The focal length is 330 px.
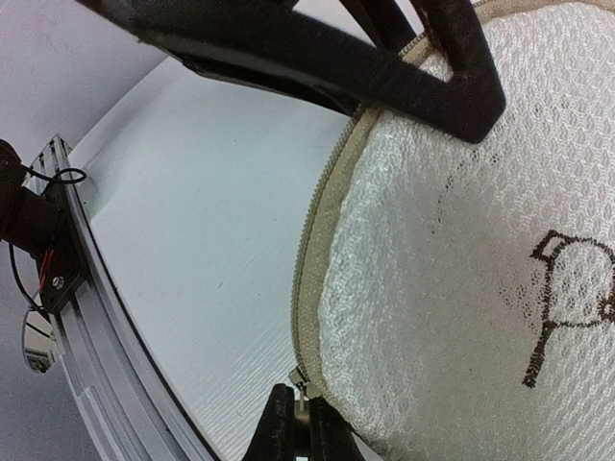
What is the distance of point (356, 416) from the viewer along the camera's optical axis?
0.228 ft

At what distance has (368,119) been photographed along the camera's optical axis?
0.242ft

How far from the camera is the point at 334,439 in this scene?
6.4 cm

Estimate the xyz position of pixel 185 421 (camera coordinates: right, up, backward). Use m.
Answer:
(-0.079, -0.131, -0.193)

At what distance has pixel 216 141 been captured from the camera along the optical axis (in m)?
0.304

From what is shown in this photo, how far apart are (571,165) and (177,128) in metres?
0.357

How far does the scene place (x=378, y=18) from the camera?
0.082m

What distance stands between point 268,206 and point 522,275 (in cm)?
20.3

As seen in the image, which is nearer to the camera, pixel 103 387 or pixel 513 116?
pixel 513 116

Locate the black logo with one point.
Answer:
(567, 289)

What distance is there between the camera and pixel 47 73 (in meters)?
0.337

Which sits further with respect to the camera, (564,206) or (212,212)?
(212,212)

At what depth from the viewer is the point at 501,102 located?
0.216 ft

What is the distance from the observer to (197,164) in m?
0.299

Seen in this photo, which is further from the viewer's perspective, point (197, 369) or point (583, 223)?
point (197, 369)

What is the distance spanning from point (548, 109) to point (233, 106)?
30.5 centimetres

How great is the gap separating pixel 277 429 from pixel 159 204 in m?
0.268

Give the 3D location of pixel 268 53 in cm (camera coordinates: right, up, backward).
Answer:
(-0.5, 2.9, -4.8)
